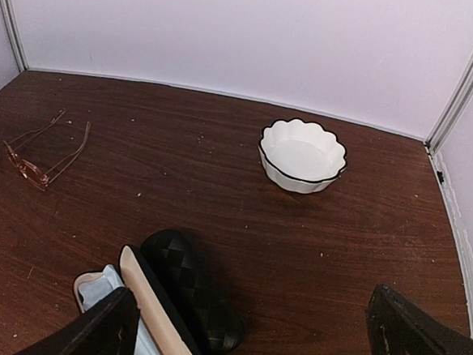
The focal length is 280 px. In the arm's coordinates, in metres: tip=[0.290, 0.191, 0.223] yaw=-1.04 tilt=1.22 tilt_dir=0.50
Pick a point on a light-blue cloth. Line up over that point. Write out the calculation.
Light-blue cloth: at (95, 290)
Where the gripper would land: below the image
Offset right in the image ≈ -0.154 m
Offset up in the image ≈ 0.048 m
Image right, in the arm's axes = (cos(yaw), sin(yaw)) = (cos(-1.04), sin(-1.04)) = (0.506, -0.862)
Image up, in the arm's axes = (-sin(yaw), cos(yaw)) = (0.862, 0.506)
Move = offset right * image right + offset up * image up = -0.154 * (0.506, -0.862) + 0.048 * (0.862, 0.506) = (-0.037, 0.157) m
Target = tip + move = (0.290, 0.191) + (-0.037, 0.157) = (0.253, 0.348) m
Length of the move = sqrt((-0.037)^2 + 0.157^2) = 0.161 m
Lined up already (within 0.02 m)? 0.161 >= 0.02, so no
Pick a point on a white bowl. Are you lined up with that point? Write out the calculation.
White bowl: at (302, 156)
Where the gripper would land: below the image
Offset right in the image ≈ 0.102 m
Offset up in the image ≈ 0.296 m
Image right, in the arm's axes = (cos(yaw), sin(yaw)) = (cos(-1.04), sin(-1.04)) = (0.506, -0.862)
Image up, in the arm's axes = (-sin(yaw), cos(yaw)) = (0.862, 0.506)
Move = offset right * image right + offset up * image up = 0.102 * (0.506, -0.862) + 0.296 * (0.862, 0.506) = (0.307, 0.062) m
Target = tip + move = (0.290, 0.191) + (0.307, 0.062) = (0.597, 0.253) m
Length of the move = sqrt(0.307^2 + 0.062^2) = 0.313 m
Lined up (within 0.02 m)? 0.313 >= 0.02, so no
